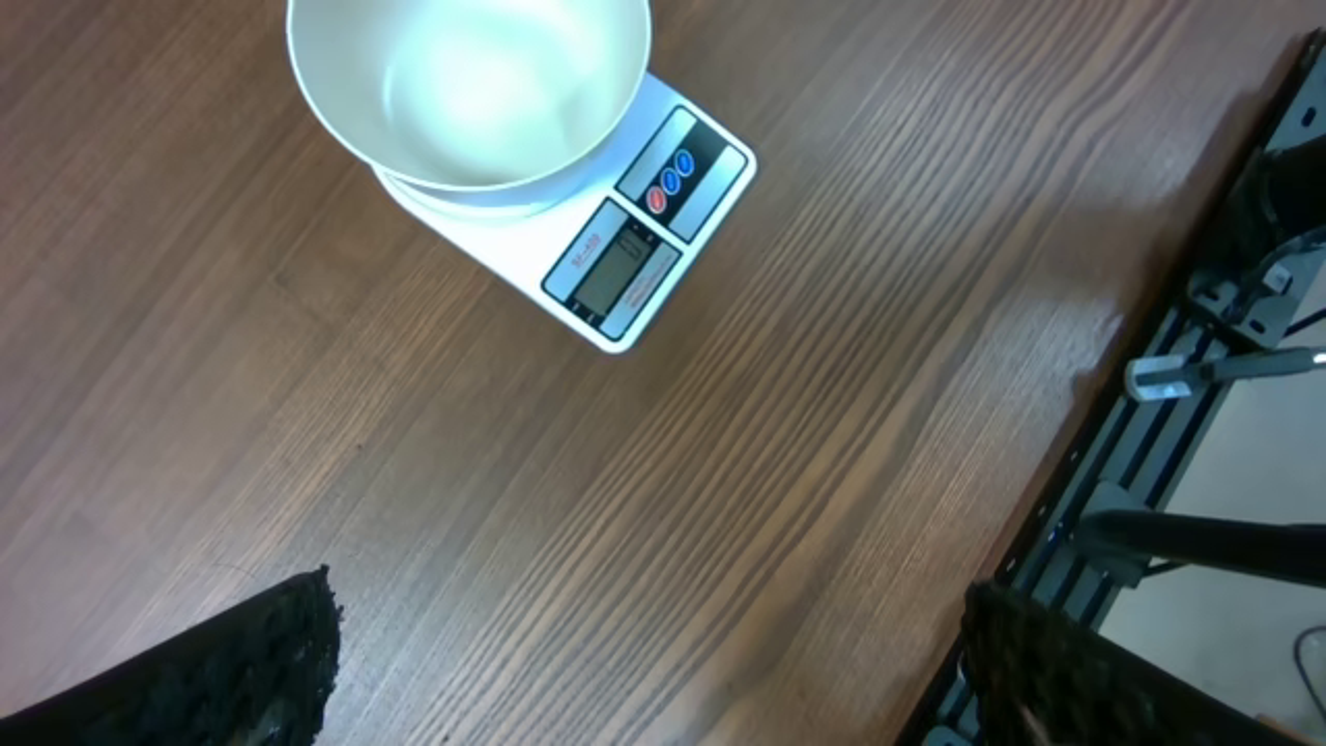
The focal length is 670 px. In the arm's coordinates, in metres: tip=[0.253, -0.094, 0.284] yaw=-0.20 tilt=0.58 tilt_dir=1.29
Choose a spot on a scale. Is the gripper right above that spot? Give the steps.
Scale: pixel (595, 255)
Where the gripper would land: (633, 496)
Offset right in the image ≈ -0.024 m
Offset up in the image ≈ 0.136 m
Image right, in the arm's axes = (cos(yaw), sin(yaw)) = (cos(-0.20), sin(-0.20)) = (0.980, -0.199)
Image up, in the arm's axes = (-sin(yaw), cos(yaw)) = (0.199, 0.980)
Move = offset right × image right + offset up × image up = -0.024 × (0.980, -0.199) + 0.136 × (0.199, 0.980) = (0.004, 0.138) m
Goal = tip + move = (0.253, -0.094) + (0.004, 0.138) = (0.257, 0.044) m
Distance to move = √(0.004² + 0.138²) = 0.138 m
Lined up (within 0.02 m)? 0.138 ≥ 0.02, so no
